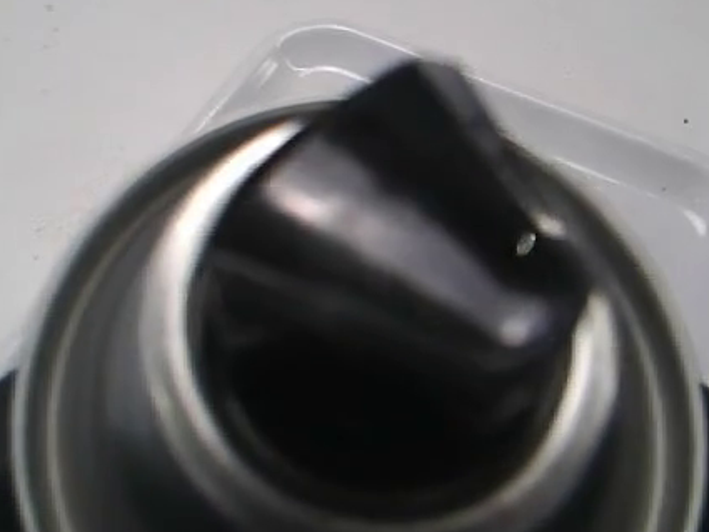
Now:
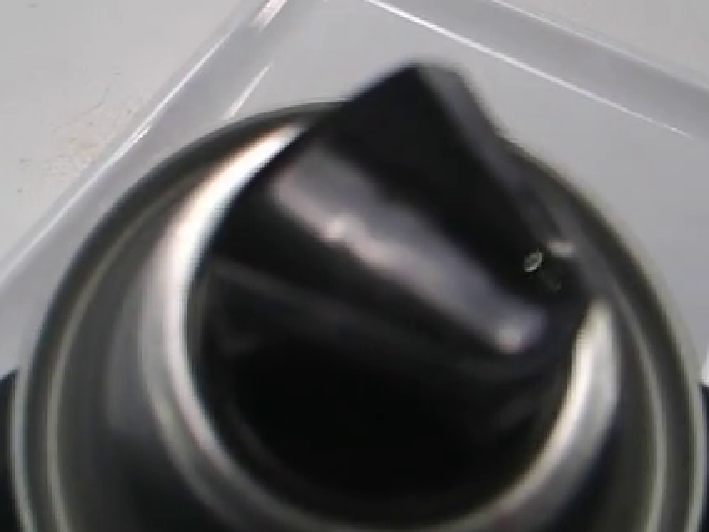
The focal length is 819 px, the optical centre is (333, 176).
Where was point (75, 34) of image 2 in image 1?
[81, 113]
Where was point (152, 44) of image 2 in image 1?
[149, 120]
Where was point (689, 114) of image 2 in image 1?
[630, 166]
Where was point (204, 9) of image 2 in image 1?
[195, 86]
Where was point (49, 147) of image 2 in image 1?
[58, 217]
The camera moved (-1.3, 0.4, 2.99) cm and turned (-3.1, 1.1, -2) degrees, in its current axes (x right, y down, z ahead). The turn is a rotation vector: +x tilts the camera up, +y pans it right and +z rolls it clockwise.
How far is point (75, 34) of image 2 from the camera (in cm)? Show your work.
Match in image 1: (81, 113)
Lens distortion: small
Without the rotation = (81, 113) rotated by (3.1, -1.1, 2) degrees = (65, 59)
Parallax in y = 59 − 34 = 25 px
Pixels from centre = 59 − 176 = -117 px
Depth = (focal length × move down − pixels from centre × move ahead) / parallax = (819 × 0.4 − (-117) × 2.99) / 25 = (327.6 − (-349.83)) / 25 = 677.43 / 25 = 27.1 cm
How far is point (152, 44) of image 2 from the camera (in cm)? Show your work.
Match in image 1: (149, 120)
Lens distortion: small
Without the rotation = (149, 120) rotated by (3.1, -1.1, 2) degrees = (134, 68)
Parallax in y = 68 − 44 = 24 px
Pixels from centre = 68 − 176 = -108 px
Depth = (focal length × move down − pixels from centre × move ahead) / parallax = (819 × 0.4 − (-108) × 2.99) / 24 = (327.6 − (-322.92)) / 24 = 650.52 / 24 = 27.1 cm
